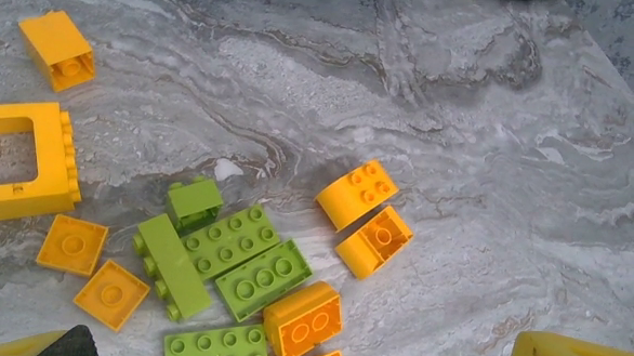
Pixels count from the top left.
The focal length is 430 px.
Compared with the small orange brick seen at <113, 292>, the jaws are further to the right in the image.
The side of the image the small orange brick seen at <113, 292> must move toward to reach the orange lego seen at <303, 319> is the right.
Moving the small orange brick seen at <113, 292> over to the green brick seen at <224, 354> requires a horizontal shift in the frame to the right.
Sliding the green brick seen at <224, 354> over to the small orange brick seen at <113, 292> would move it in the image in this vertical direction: up.
